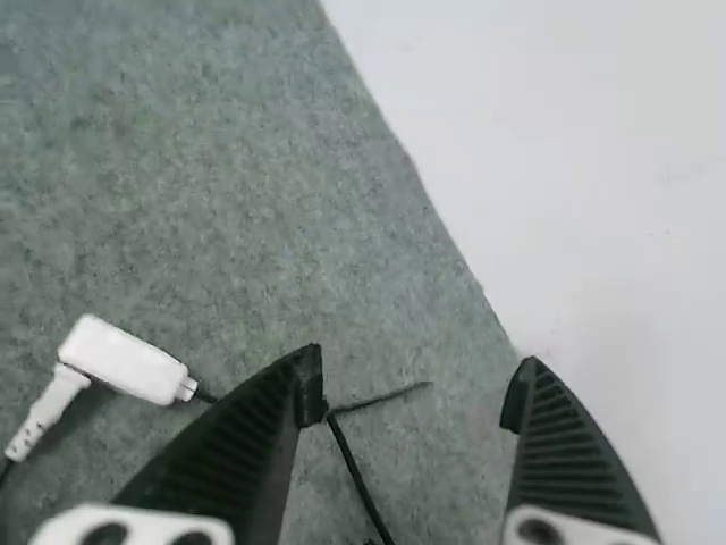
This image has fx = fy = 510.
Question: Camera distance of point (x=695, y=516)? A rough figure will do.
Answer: approx. 32cm

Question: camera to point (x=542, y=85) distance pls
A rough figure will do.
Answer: approx. 40cm

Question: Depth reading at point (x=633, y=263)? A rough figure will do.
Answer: approx. 36cm

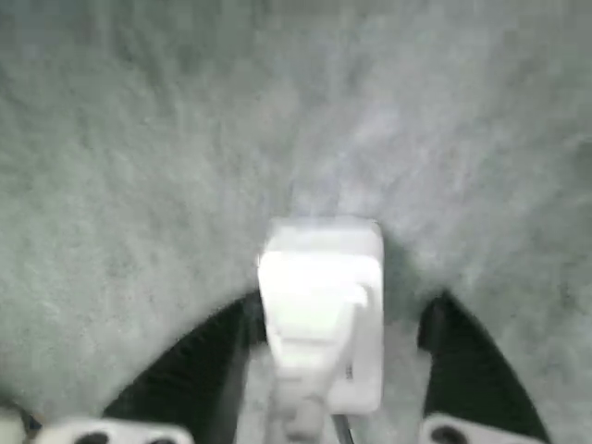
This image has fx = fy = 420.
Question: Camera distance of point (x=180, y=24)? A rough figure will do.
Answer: approx. 9cm

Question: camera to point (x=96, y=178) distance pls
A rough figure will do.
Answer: approx. 12cm

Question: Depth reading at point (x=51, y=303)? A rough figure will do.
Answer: approx. 15cm

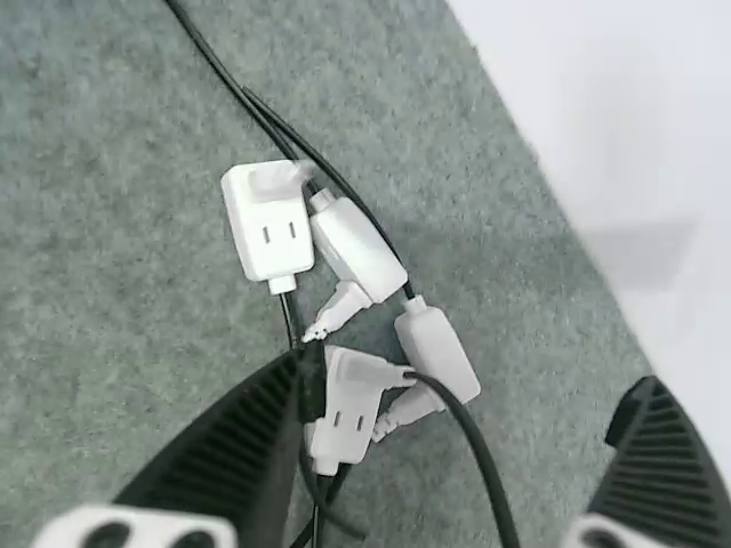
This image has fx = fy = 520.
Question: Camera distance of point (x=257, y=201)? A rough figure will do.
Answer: approx. 22cm

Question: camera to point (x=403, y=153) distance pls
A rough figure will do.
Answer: approx. 29cm

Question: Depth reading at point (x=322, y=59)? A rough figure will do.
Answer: approx. 27cm

